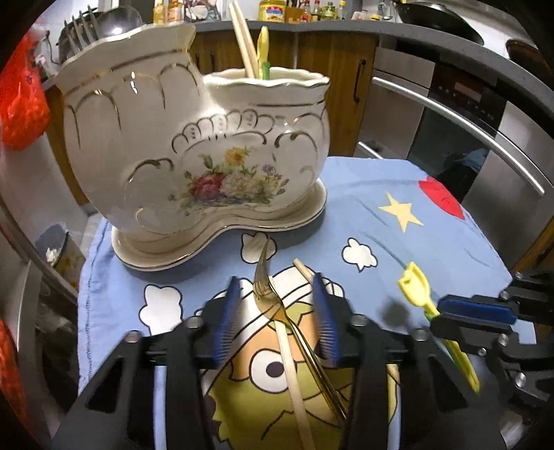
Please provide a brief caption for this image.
Robotic gripper near utensils in a kitchen
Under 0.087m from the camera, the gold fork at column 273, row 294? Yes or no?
No
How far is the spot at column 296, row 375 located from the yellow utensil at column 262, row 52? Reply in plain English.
The actual distance between the spot at column 296, row 375 and the yellow utensil at column 262, row 52 is close to 0.218m.
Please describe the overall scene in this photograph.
The photograph shows a kitchen in which a blue surface with a cartoon design holds a decorated ceramic container and several loose utensils. Black gripper fingers are visible in the foreground. Wooden cabinets, a dark countertop and stainless steel appliances appear in the background.
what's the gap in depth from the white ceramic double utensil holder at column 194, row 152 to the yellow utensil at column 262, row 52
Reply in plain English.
Taking the white ceramic double utensil holder at column 194, row 152 as the reference, the yellow utensil at column 262, row 52 is farther away by 0.023m.
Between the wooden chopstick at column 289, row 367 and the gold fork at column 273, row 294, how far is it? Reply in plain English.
The wooden chopstick at column 289, row 367 lies at a distance from the gold fork at column 273, row 294 of about 0.051m.
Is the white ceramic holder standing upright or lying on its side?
The white ceramic holder is standing upright.
